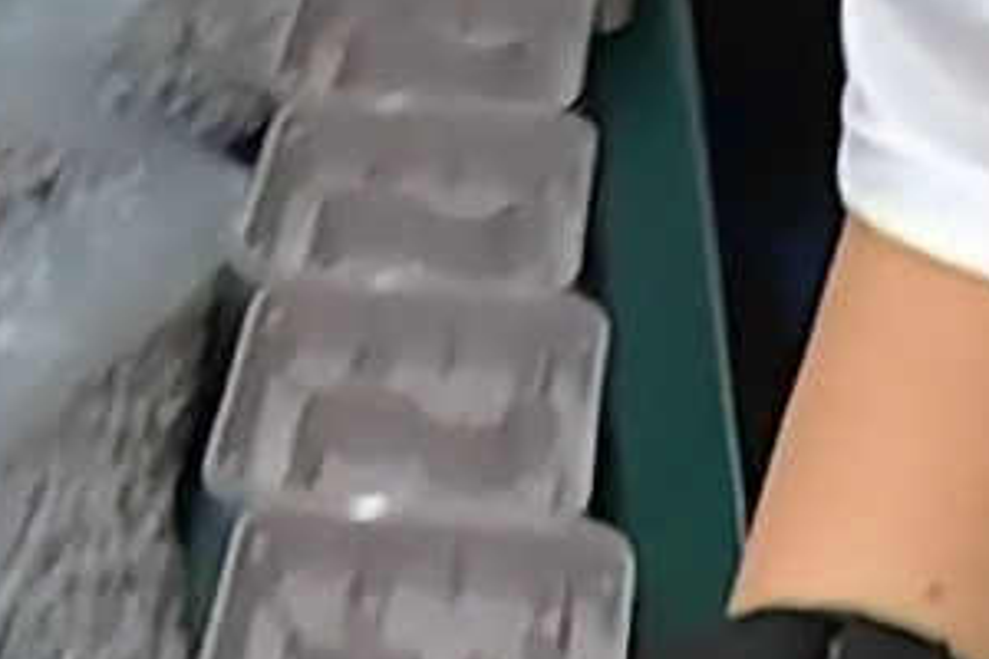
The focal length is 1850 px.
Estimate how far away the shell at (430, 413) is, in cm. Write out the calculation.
Endpoints: (225, 386), (602, 403)
Physical span ~ 13.4 cm
Span in the image = sqrt((602 - 225)**2 + (403 - 386)**2) = 377 px
Distance = focal length * physical span / span in the image = 1850 * 13.4 / 377 = 65.8 cm
